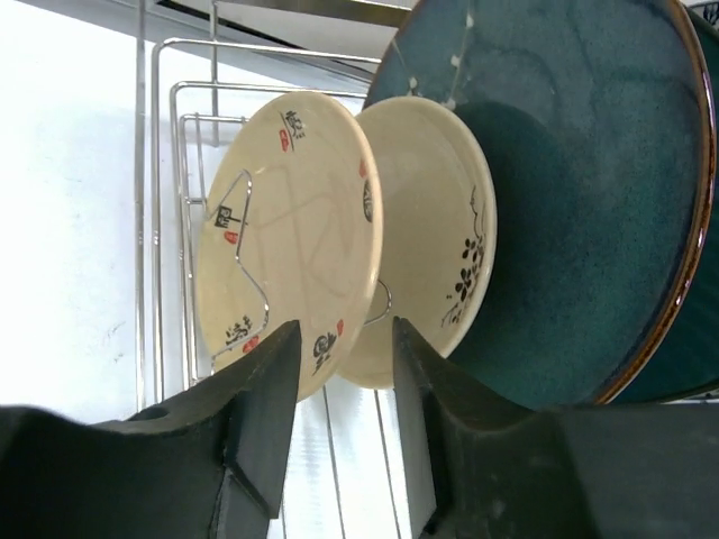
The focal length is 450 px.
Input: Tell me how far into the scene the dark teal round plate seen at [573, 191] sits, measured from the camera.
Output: About 15 cm.
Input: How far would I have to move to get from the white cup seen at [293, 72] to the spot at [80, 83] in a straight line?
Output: No white cup visible.
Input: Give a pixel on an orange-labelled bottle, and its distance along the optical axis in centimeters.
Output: No orange-labelled bottle in this image.
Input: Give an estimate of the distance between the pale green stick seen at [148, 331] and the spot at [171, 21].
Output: Pale green stick not found.
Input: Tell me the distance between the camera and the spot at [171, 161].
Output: About 30 cm.
